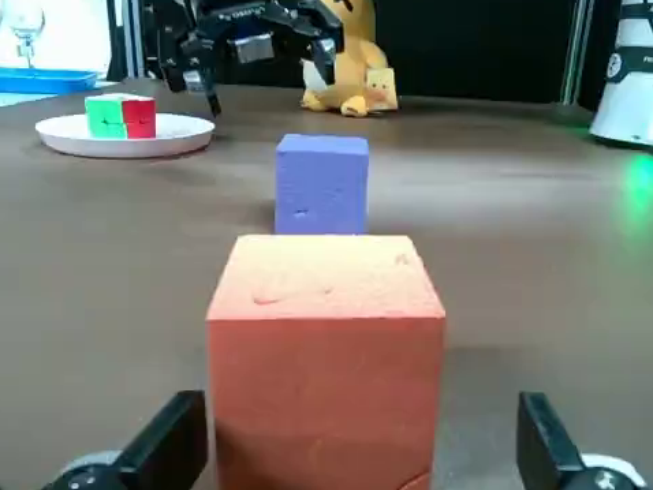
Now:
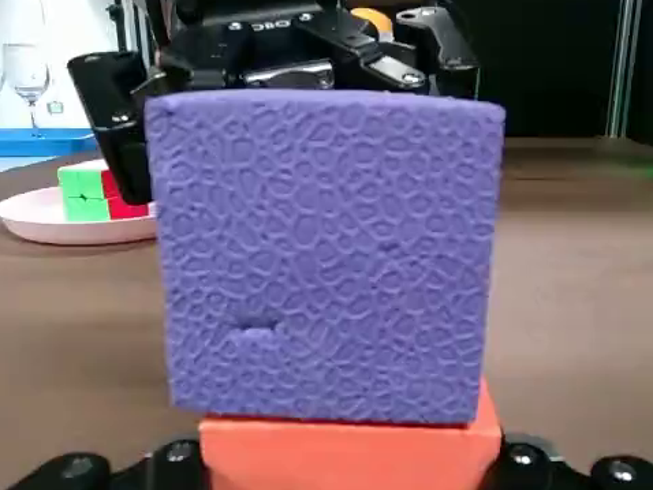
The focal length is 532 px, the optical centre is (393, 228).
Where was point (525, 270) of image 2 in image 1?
[444, 188]
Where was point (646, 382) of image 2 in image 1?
[497, 243]
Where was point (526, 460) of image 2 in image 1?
on the gripper
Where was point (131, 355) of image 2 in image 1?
[164, 217]
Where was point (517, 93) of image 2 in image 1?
[480, 58]
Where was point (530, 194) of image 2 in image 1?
[470, 142]
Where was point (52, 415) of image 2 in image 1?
[122, 240]
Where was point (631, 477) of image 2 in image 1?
on the gripper
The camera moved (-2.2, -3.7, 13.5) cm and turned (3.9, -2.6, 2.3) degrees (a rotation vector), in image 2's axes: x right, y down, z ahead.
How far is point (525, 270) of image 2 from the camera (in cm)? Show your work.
In image 1: (444, 188)
Lens distortion: small
Without the rotation = (444, 188) rotated by (-3.9, 2.6, -2.3) degrees = (467, 222)
Shift in x = 467 - 525 = -58 px
Pixels from centre = 467 - 393 = 74 px
Depth = (focal length * move right - pixels from centre * move ahead) / shift = (532 * (-2.2) - 74 * 13.5) / (-58) = (-1170.4 - 999) / (-58) = -2169.4 / (-58) = 37.4 cm
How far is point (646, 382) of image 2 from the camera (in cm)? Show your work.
In image 1: (497, 243)
Lens distortion: small
Without the rotation = (497, 243) rotated by (-3.9, 2.6, -2.3) degrees = (524, 275)
Shift in x = 524 - 646 = -122 px
Pixels from centre = 524 - 393 = 131 px
Depth = (focal length * move right - pixels from centre * move ahead) / shift = (532 * (-2.2) - 131 * 13.5) / (-122) = (-1170.4 - 1768.5) / (-122) = -2938.9 / (-122) = 24.1 cm
